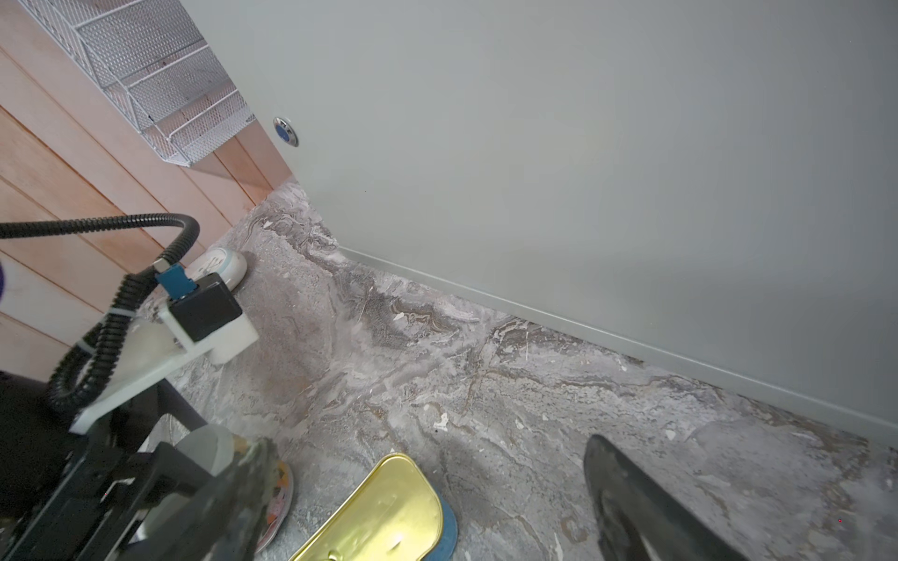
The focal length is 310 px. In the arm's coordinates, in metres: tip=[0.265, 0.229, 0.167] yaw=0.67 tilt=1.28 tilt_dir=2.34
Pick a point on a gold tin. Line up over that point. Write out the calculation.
Gold tin: at (388, 509)
Where the gripper would land: (503, 535)
Gap right in the image ≈ -0.058 m
Gap up in the image ≈ 0.009 m
Image right, in the arm's axes = (cos(yaw), sin(yaw)) = (cos(0.67), sin(0.67)) = (0.784, 0.621)
Image up, in the arm's axes = (-sin(yaw), cos(yaw)) = (-0.621, 0.784)
Move = gap right × image right + gap up × image up = -0.058 × (0.784, 0.621) + 0.009 × (-0.621, 0.784) = (-0.051, -0.029) m
Target = tip + move = (0.265, 0.229) + (-0.051, -0.029) = (0.214, 0.200) m
Distance to move = √((-0.051)² + (-0.029)²) = 0.059 m
Lined up already (within 0.02 m)? 0.059 ≥ 0.02, so no
